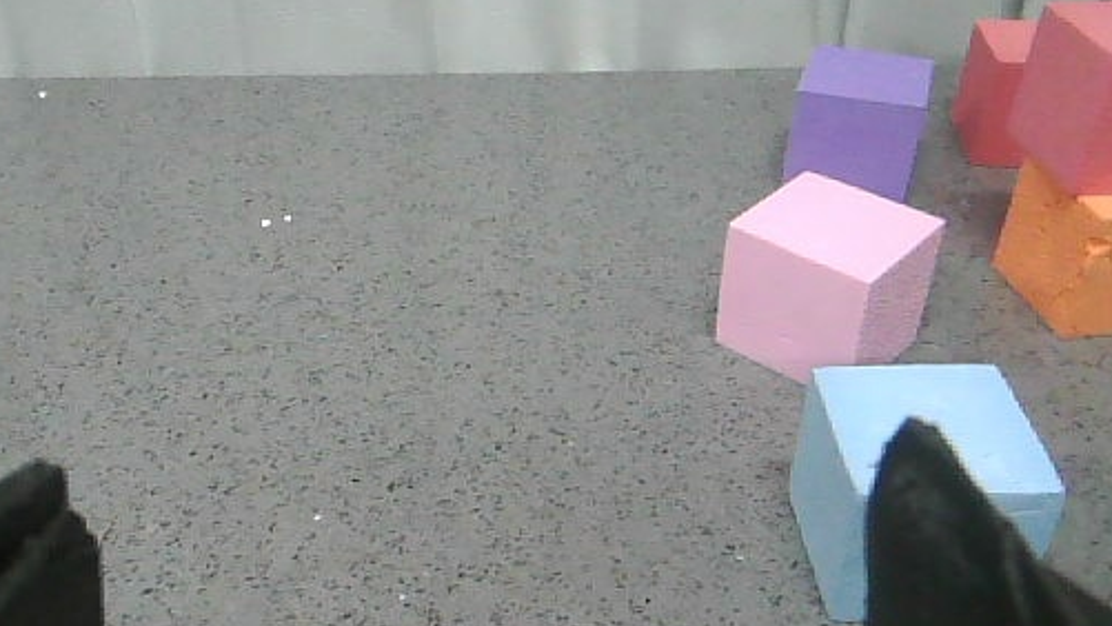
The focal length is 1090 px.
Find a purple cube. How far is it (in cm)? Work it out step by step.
Position in the image: (860, 107)
Endpoints: (796, 108), (923, 132)
Size in the image = √((923 - 796)² + (132 - 108)²) = 129 px
Actual size ≈ 6.0 cm
Depth = focal length · actual size / size in the image = 1090 · 6.0 / 129 = 50.7 cm
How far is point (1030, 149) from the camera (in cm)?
47.0
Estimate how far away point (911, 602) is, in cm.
9.3
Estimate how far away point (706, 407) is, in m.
0.43
